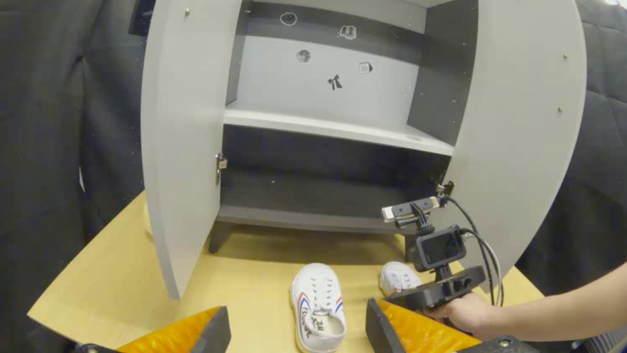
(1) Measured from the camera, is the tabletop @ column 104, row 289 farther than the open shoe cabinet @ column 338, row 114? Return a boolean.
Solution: false
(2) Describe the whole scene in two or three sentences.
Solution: A white and grey cabinet stands with both doors open and its shelves empty, with small stickers on its back panel. White sneakers sit in front of it, and a person's arm reaches in from the right holding a black device fitted with cameras and cables. Dark curtains hang in the background, and two orange gripper fingers show at the bottom edge.
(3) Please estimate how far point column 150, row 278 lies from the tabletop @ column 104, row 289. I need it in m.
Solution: roughly 0.104 m
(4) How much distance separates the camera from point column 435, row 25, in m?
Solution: roughly 0.541 m
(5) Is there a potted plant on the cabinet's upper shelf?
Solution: No, there is no potted plant on the upper shelf.
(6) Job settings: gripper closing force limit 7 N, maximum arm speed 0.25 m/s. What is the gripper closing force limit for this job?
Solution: 7 N
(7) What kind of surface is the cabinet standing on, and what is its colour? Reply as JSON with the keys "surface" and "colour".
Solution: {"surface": "tabletop", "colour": "light yellow wood"}
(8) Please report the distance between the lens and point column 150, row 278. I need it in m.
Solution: roughly 0.415 m
